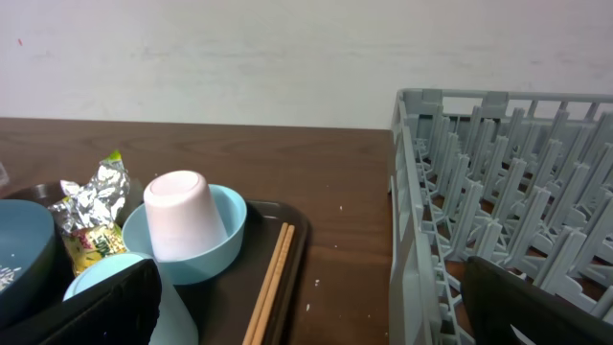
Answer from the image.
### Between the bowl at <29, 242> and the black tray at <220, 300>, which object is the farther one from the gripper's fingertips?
The bowl

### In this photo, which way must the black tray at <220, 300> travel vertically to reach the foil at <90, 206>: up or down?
Up

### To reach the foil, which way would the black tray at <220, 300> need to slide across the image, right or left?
Left

